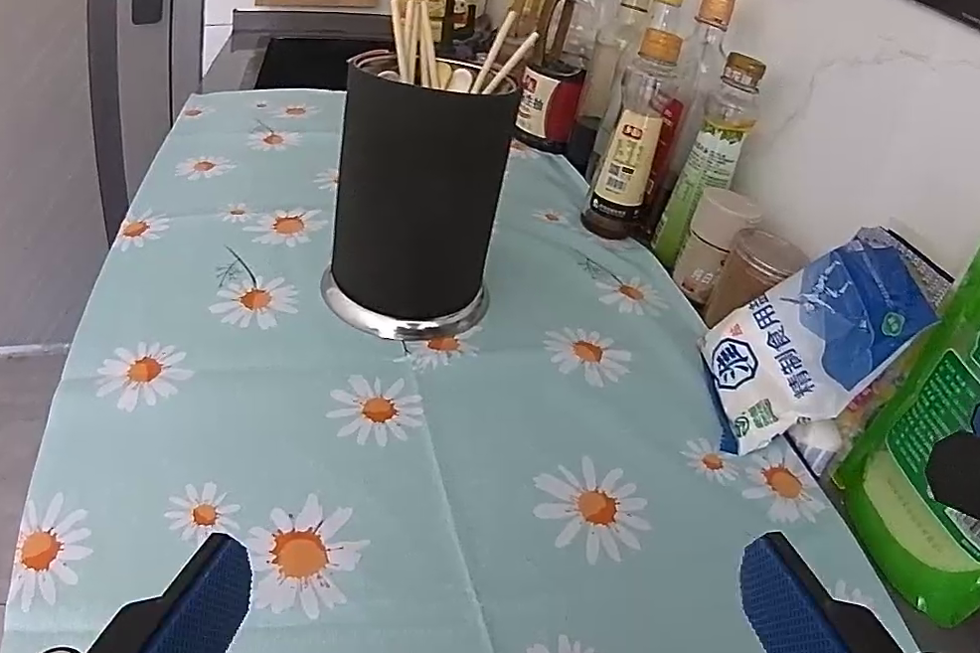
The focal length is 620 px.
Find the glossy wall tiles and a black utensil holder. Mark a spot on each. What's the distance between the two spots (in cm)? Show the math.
Glossy wall tiles: at (875, 123), depth: about 36.9 cm
Black utensil holder: at (413, 191), depth: about 34.4 cm
Difference across the image: about 33.8 cm
Depth difference = 36.9 - 34.4 = 2.5 cm
Total distance = sqrt(difference across the image^2 + depth difference^2) = sqrt(33.8^2 + 2.5^2) = 33.9 cm
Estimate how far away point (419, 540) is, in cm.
28.9
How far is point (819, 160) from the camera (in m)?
0.429
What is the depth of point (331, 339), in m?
0.388
